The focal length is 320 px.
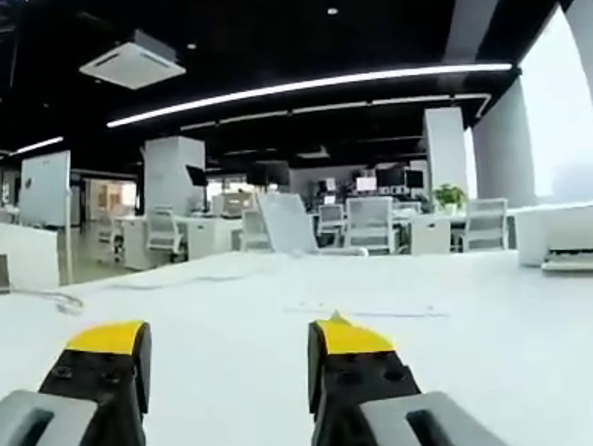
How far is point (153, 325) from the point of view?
43.6cm

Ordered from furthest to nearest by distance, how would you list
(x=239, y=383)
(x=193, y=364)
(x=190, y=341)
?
1. (x=190, y=341)
2. (x=193, y=364)
3. (x=239, y=383)

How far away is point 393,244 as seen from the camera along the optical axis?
118.05 inches

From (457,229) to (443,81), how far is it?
275.4 centimetres

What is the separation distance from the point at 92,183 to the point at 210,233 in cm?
282.3

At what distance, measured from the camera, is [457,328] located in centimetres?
41.2

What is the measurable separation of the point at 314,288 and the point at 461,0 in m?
3.230

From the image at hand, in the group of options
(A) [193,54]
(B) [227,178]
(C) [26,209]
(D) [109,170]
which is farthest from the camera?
(B) [227,178]

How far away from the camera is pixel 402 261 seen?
3.202 feet

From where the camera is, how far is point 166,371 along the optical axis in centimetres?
30.5

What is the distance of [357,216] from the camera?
3.237 meters

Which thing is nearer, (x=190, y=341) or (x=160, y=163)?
(x=190, y=341)

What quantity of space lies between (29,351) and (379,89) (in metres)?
5.311

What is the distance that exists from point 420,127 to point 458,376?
20.003ft

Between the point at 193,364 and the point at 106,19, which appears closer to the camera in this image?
the point at 193,364

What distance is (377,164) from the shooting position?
6.167 meters

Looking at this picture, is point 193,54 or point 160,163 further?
point 160,163

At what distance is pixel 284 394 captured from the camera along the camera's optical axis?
0.282 meters

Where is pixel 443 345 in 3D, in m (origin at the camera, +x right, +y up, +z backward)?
(0.195, -0.160, -0.366)

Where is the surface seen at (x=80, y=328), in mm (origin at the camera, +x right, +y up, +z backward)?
(-299, -167, -373)

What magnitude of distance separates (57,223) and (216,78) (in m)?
3.027

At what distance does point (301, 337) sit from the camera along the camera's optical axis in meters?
0.432

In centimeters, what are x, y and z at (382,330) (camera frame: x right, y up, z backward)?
(13.0, -15.8, -44.7)
